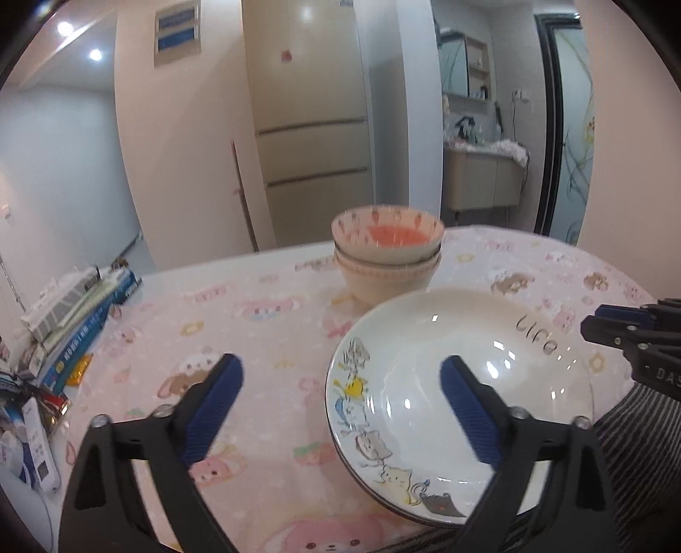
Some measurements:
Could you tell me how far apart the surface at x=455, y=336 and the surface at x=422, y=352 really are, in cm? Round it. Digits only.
4
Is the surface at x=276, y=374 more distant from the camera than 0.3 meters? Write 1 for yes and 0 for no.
0
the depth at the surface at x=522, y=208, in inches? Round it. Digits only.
68
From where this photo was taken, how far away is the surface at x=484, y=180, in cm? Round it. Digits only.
141
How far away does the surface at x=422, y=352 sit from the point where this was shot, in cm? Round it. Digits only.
22
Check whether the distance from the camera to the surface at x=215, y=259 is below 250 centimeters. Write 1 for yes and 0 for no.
1
